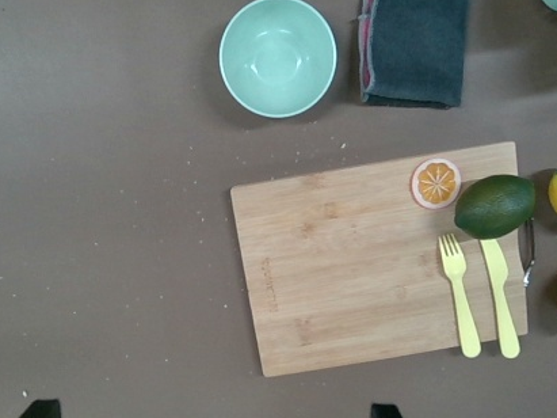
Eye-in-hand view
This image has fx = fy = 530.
Taking depth into account, what's the distance between the cutting board located at (381, 255) and point (359, 167)?
10.7 centimeters
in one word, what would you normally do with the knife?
cutting
The cutting board located at (381, 255): more than 50 centimeters from the lens or not?
Yep
How far away does point (348, 284) sit from the point where this was shot?
62.4 centimeters
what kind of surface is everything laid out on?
a plain brownish-grey surface
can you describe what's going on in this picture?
it's a top-down view of a wooden board with a yellow fork, a light yellow knife, a green lime- or avocado-like fruit and a round citrus slice piece on it. a mint green bowl and a folded dark cloth sit above the board. there are small pale crumbs scattered around, and bits of other items show at the right edge.
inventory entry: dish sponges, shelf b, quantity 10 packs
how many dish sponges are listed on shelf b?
10 packs
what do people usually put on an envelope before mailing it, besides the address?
a postage stamp
